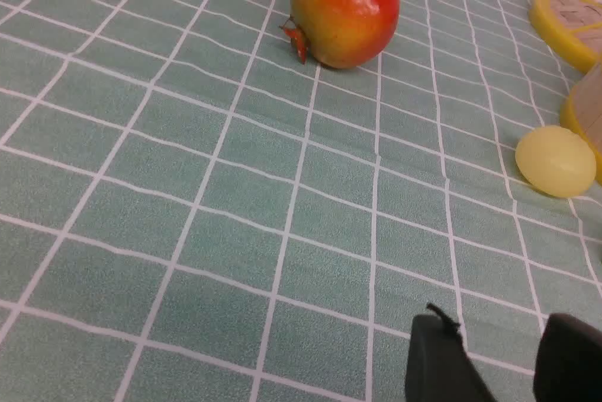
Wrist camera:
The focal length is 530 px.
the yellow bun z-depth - 35.2 centimetres.
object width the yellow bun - 5.4 centimetres.
